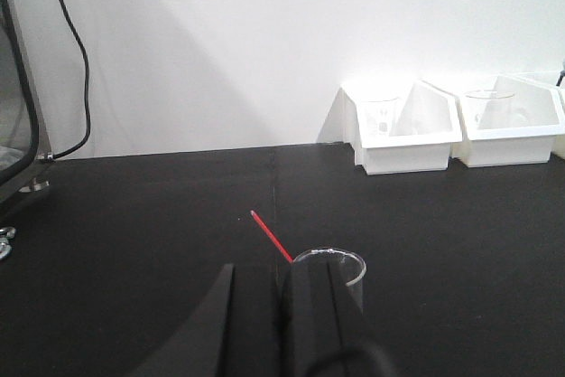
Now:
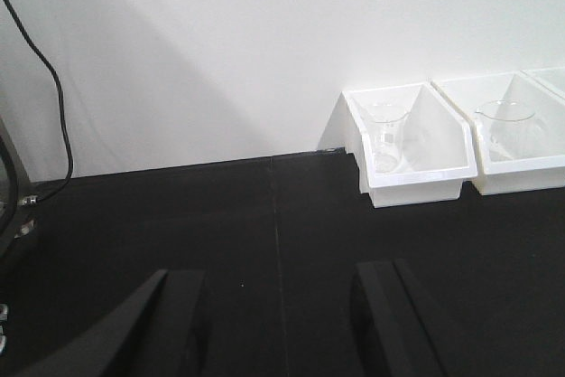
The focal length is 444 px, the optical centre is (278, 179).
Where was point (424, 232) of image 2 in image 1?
[413, 188]
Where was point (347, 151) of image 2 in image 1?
[345, 141]
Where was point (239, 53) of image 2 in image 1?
[249, 45]
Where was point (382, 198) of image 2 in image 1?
[374, 164]
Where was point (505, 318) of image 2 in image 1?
[486, 238]
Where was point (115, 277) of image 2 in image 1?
[119, 214]
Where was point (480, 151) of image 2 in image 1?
[464, 120]
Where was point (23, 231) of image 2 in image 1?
[36, 188]
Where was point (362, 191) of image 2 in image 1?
[356, 163]
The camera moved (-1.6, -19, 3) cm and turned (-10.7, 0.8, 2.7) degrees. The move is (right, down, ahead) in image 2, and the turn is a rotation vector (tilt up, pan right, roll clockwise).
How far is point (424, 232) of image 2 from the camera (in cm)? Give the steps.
In image 1: (413, 188)
Lens distortion: small
Corrected for the turn = (413, 188) rotated by (10.7, -0.8, -2.7) degrees = (407, 98)
Disparity in y = 98 - 232 = -134 px
Pixels from centre = 98 - 179 = -81 px
Depth = (focal length * move down - pixels from centre * move ahead) / disparity = (444 * (-19) - (-81) * 3) / (-134) = (-8436 - (-243)) / (-134) = -8193 / (-134) = 61.1 cm
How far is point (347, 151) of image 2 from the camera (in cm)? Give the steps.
In image 1: (345, 141)
Lens distortion: small
Corrected for the turn = (345, 141) rotated by (10.7, -0.8, -2.7) degrees = (337, 52)
Disparity in y = 52 - 151 = -99 px
Pixels from centre = 52 - 179 = -127 px
Depth = (focal length * move down - pixels from centre * move ahead) / disparity = (444 * (-19) - (-127) * 3) / (-99) = (-8436 - (-381)) / (-99) = -8055 / (-99) = 81.4 cm
